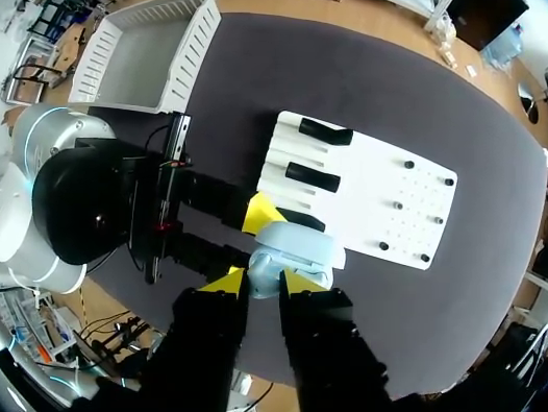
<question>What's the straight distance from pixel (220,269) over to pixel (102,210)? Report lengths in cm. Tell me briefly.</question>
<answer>Somewhere around 8.4 cm.</answer>
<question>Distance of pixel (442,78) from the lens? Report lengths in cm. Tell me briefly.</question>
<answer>I'd say 24.4 cm.</answer>
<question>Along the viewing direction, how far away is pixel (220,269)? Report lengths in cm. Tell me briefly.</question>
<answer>13.6 cm.</answer>
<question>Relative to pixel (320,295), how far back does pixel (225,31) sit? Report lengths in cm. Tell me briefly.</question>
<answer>About 21.1 cm.</answer>
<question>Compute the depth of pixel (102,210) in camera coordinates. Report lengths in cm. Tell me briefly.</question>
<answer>10.3 cm.</answer>
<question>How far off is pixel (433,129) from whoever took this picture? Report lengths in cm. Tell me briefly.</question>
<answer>That's 26.1 cm.</answer>
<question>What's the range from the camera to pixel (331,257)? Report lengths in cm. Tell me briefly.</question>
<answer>Estimated at 10.3 cm.</answer>
